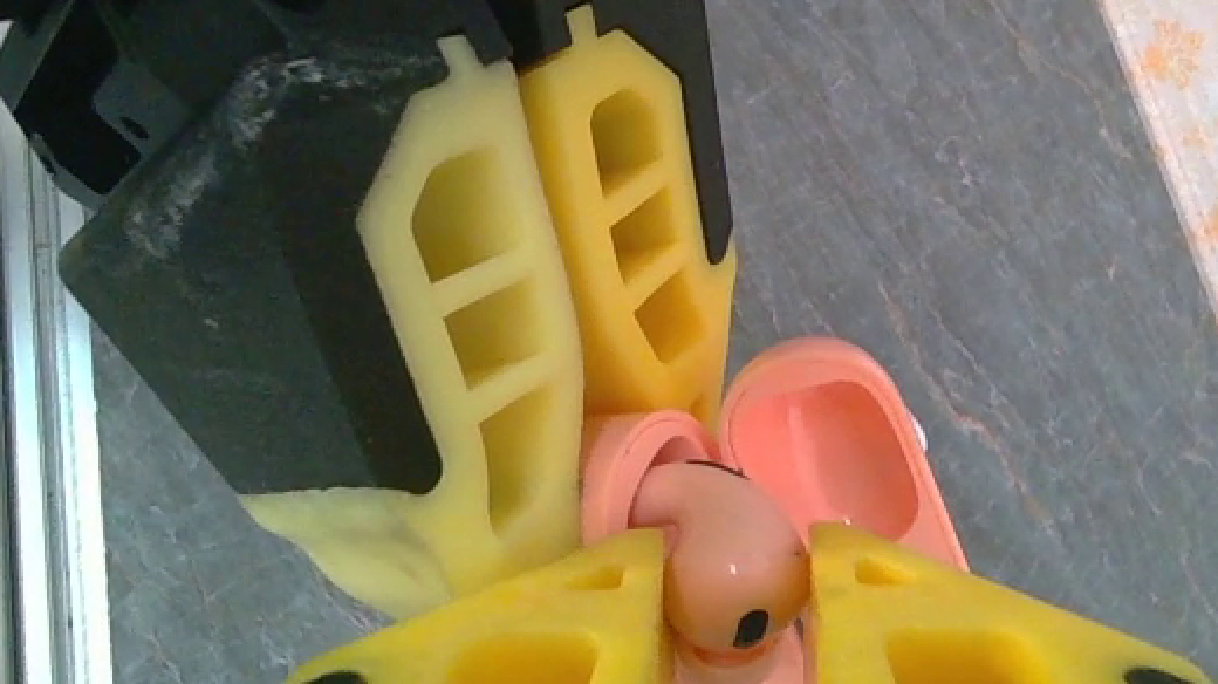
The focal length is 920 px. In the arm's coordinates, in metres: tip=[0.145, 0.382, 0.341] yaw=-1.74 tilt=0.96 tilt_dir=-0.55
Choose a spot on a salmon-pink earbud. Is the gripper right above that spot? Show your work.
Salmon-pink earbud: pixel (736, 556)
Going straight down, the gripper lands at: (741, 571)
Gap right in the image ~ -0.004 m
Gap up in the image ~ 0.001 m
Image right, in the arm's axes = (cos(yaw), sin(yaw)) = (cos(-1.74), sin(-1.74)) = (-0.168, -0.986)
Image up, in the arm's axes = (-sin(yaw), cos(yaw)) = (0.986, -0.168)
Move = gap right * image right + gap up * image up = -0.004 * (-0.168, -0.986) + 0.001 * (0.986, -0.168) = (0.002, 0.004) m
Goal = tip + move = (0.145, 0.382) + (0.002, 0.004) = (0.147, 0.386) m
Length of the move = sqrt(0.002**2 + 0.004**2) = 0.004 m
Lined up (within 0.02 m)? 0.004 < 0.02, so yes
